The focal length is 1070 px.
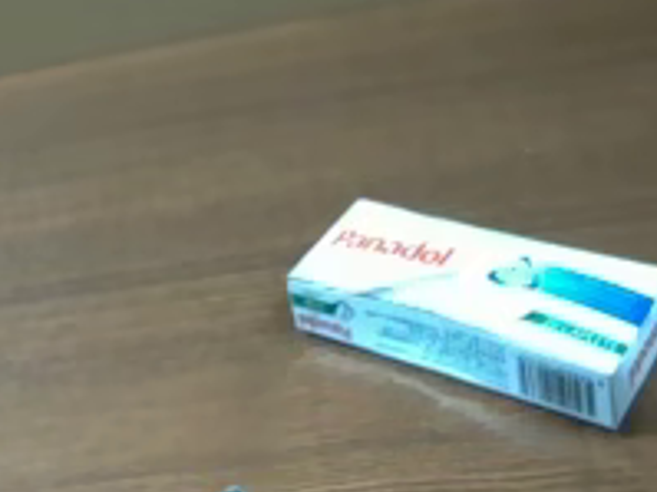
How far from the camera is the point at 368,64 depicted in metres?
0.557

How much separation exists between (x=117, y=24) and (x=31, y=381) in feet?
0.926

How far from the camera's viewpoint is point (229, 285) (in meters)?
0.426

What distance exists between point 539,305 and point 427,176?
133 millimetres

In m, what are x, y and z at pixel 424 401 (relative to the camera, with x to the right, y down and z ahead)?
(0.030, 0.049, 0.359)

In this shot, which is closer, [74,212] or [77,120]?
[74,212]

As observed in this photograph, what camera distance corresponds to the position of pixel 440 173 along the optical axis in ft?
1.523

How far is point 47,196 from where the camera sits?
51.0 cm

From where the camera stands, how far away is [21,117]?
0.583 metres

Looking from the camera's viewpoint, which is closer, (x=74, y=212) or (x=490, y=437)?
(x=490, y=437)

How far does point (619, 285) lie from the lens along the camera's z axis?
0.343 m

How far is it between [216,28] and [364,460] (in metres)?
0.348

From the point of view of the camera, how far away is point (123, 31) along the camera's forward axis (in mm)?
620

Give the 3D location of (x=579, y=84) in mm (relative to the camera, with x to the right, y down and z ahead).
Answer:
(117, -76, 502)

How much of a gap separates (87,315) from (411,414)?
14.5 cm

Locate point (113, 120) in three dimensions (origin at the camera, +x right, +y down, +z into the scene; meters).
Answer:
(-0.114, -0.067, 0.558)

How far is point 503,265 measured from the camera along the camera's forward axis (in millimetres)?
359

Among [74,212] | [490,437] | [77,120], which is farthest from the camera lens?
[77,120]

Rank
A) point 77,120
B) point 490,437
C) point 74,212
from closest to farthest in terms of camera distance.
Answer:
point 490,437 < point 74,212 < point 77,120

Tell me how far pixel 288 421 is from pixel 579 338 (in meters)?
0.098

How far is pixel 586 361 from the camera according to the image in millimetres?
324

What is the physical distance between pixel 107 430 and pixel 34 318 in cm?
8.1

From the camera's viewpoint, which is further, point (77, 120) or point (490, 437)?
point (77, 120)
